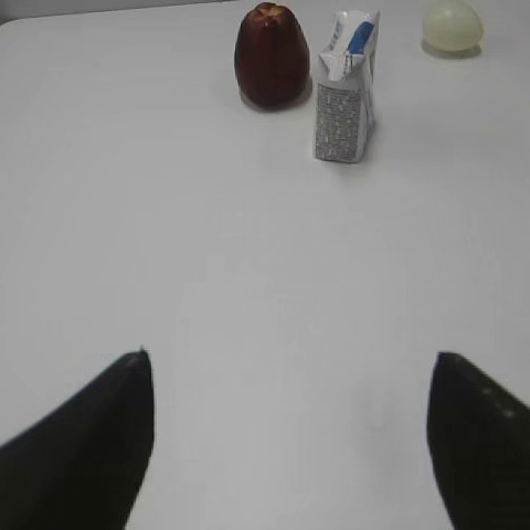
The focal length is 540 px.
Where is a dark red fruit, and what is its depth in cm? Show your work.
Pixel: (269, 54)
Endpoints: (234, 56), (309, 56)
Size in pixels = 309 - 234 = 75 px
Actual size ≈ 6.7 cm
Distance from the camera = focal length * actual size / size in pixels = 540 * 6.7 / 75 = 48.2 cm
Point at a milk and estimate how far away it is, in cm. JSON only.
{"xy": [345, 86], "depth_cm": 39.3}
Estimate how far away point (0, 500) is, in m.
0.067
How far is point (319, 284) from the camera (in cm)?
37.7
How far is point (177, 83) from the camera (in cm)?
52.6
